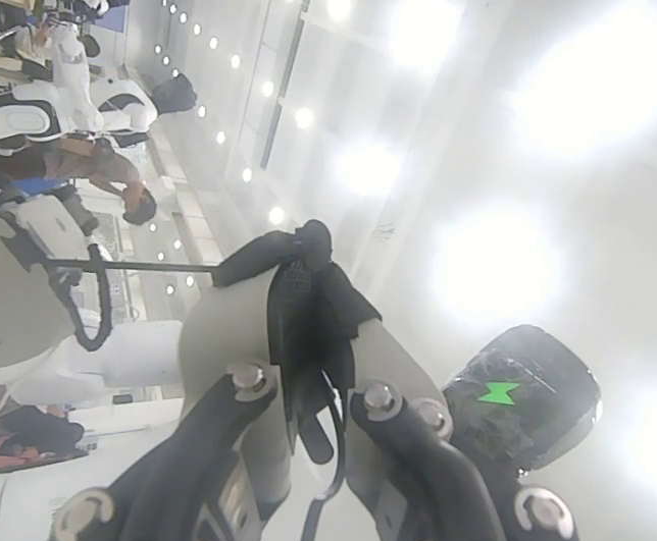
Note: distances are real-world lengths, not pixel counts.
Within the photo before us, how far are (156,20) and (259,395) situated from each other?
8.613m

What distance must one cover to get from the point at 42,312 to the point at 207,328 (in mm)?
51

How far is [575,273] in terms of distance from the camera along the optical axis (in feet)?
12.967

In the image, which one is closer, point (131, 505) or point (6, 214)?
point (131, 505)

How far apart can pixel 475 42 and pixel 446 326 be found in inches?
113.56

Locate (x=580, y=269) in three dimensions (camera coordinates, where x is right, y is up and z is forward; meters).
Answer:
(2.164, -0.003, 3.927)

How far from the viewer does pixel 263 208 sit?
21.722 ft

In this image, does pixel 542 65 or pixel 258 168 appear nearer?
pixel 542 65

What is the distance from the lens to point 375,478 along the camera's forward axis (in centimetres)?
8.6

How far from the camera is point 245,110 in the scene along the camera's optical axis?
272.59 inches

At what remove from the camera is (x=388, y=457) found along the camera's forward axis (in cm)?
8.3

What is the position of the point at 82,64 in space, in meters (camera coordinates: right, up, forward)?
(-1.090, 0.903, 2.027)

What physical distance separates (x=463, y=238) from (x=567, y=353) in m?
4.162

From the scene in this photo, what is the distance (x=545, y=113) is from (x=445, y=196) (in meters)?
1.145

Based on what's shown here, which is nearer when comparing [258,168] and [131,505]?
[131,505]

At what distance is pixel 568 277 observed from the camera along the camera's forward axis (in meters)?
3.988

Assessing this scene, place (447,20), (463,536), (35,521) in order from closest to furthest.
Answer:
(463,536) → (35,521) → (447,20)

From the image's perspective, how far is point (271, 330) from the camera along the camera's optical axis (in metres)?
0.113

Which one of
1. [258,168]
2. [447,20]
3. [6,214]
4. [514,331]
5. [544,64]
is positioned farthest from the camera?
[258,168]

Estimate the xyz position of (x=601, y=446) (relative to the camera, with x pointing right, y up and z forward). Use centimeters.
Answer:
(222.0, -144.8, 369.1)

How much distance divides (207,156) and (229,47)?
171.6 centimetres

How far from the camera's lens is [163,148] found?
7.361m

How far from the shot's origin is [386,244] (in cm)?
519.9
